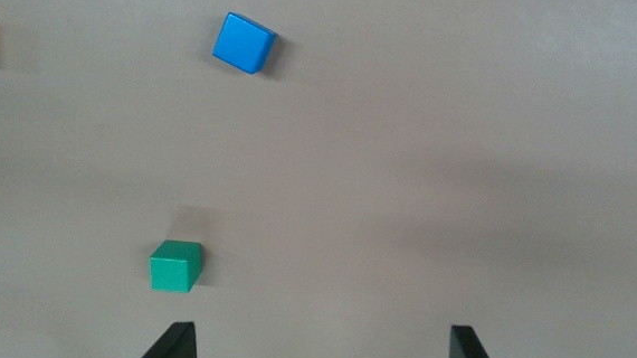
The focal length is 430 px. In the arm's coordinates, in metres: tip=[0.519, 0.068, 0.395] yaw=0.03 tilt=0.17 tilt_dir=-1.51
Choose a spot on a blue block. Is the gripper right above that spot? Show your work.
Blue block: at (245, 43)
Where the gripper would land: (342, 136)
Offset right in the image ~ -0.102 m
Offset up in the image ~ 0.114 m
Image right, in the arm's axes = (cos(yaw), sin(yaw)) = (cos(0.03), sin(0.03)) = (1.000, 0.030)
Image up, in the arm's axes = (-sin(yaw), cos(yaw)) = (-0.030, 1.000)
Move = offset right * image right + offset up * image up = -0.102 * (1.000, 0.030) + 0.114 * (-0.030, 1.000) = (-0.105, 0.111) m
Target = tip + move = (0.519, 0.068) + (-0.105, 0.111) = (0.414, 0.179) m
Length of the move = sqrt((-0.105)**2 + 0.111**2) = 0.153 m
Lined up (within 0.02 m)? 0.153 >= 0.02, so no
